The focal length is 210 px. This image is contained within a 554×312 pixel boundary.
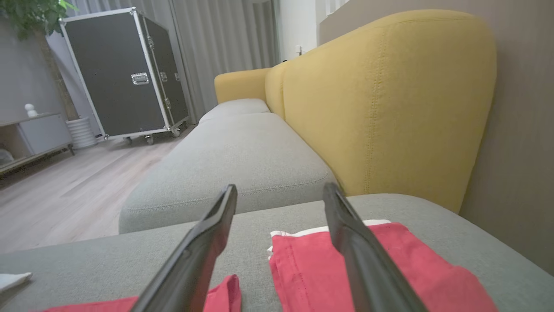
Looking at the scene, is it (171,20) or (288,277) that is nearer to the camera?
(288,277)

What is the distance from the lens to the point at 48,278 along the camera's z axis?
9.77 inches

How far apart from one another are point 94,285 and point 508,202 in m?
0.728

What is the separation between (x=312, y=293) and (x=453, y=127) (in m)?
0.472

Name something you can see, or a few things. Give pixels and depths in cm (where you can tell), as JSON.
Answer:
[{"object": "black flight case", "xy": [125, 73], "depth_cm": 203.5}, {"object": "leafy plant", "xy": [30, 13]}, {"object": "low shelf", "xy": [30, 134]}, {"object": "yellow backrest", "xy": [389, 99], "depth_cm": 40.9}]

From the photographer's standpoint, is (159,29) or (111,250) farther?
(159,29)

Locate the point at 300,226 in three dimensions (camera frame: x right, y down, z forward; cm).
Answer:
(3.3, 7.7, 30.8)

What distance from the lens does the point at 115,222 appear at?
3.334 ft

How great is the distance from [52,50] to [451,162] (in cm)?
379.9

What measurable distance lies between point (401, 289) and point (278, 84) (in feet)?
5.105

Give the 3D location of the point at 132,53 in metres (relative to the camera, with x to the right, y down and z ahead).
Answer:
(-1.375, -1.132, 1.978)

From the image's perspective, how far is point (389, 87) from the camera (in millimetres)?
403

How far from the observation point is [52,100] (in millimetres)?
2405

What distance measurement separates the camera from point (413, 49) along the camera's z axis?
380 millimetres

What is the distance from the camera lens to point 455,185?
0.496 metres

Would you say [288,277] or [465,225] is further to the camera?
[465,225]

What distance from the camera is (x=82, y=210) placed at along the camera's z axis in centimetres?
115.8

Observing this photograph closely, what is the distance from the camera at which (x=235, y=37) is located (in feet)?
9.723
